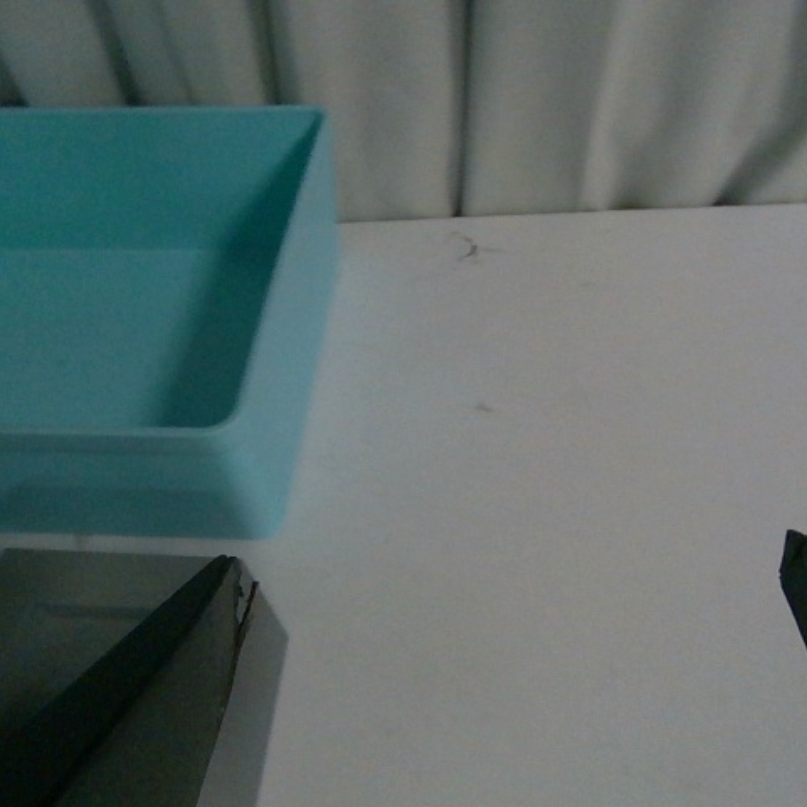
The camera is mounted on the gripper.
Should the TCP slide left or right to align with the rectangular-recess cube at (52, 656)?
left
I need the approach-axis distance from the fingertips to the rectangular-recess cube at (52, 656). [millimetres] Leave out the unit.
73
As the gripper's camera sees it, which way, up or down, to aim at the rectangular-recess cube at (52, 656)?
down
